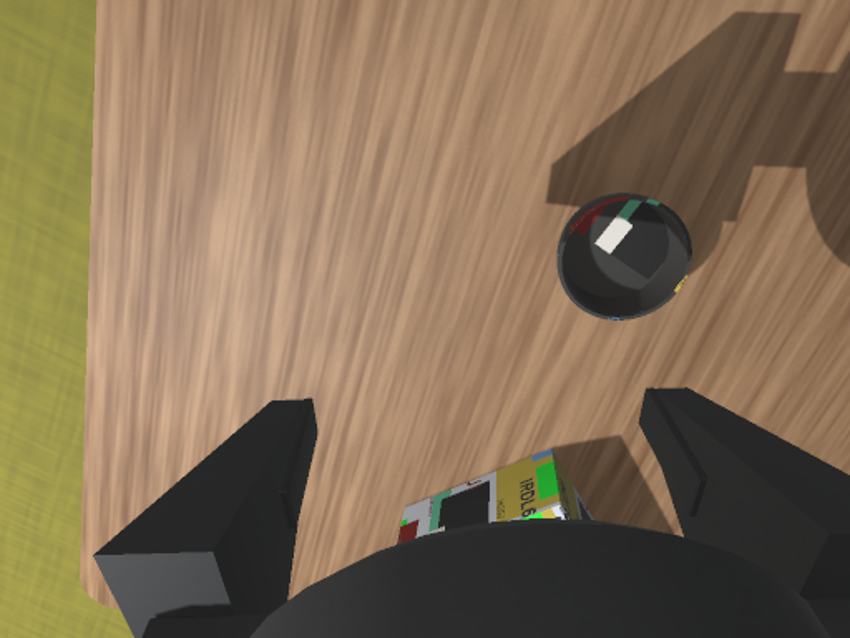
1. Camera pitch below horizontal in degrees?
66
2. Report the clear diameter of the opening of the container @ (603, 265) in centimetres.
3.6
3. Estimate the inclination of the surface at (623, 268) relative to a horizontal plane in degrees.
0
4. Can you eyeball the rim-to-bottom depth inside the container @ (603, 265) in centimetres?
1.4
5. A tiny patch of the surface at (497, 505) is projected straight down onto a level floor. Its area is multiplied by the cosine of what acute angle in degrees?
90
